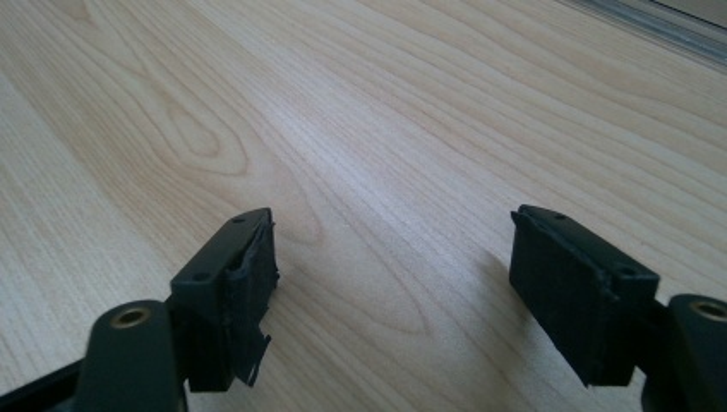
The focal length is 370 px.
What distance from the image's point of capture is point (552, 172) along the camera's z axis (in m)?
0.124

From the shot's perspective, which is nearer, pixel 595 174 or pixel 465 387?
pixel 465 387

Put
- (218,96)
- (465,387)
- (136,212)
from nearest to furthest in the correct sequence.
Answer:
(465,387), (136,212), (218,96)

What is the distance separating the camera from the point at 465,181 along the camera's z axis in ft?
0.402

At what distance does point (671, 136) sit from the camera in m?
0.132

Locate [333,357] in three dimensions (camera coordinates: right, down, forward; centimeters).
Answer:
(-0.8, 3.9, 9.5)

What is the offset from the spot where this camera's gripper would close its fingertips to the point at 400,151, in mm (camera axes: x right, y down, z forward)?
(4, -25, 16)

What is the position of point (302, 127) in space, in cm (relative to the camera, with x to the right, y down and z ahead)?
(-2.2, -2.8, 13.4)

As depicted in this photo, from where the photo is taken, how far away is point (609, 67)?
0.150 meters

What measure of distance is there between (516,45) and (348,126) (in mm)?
84

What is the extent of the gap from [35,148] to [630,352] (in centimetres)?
17.9

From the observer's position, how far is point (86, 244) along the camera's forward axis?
0.111 metres

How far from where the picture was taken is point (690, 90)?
5.64 inches

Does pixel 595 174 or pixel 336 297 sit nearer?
pixel 336 297

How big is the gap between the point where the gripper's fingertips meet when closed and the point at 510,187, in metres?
0.042

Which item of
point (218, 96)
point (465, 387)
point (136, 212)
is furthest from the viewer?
point (218, 96)

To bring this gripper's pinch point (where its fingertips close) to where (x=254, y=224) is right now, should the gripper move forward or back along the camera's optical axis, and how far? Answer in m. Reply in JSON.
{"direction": "back", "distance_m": 0.031}

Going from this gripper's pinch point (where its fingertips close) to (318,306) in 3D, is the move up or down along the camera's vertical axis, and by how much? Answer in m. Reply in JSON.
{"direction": "down", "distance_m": 0.021}

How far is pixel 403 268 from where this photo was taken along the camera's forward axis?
4.23 inches

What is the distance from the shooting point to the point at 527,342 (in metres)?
0.097

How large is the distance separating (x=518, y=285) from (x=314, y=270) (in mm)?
57

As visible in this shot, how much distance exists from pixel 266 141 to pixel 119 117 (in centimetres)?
5.8

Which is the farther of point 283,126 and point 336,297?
point 283,126

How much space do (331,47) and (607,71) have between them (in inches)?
4.43

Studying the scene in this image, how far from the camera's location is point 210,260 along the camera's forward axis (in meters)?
0.067

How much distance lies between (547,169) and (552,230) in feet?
0.187

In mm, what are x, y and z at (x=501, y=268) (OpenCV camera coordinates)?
(40, 18, 108)
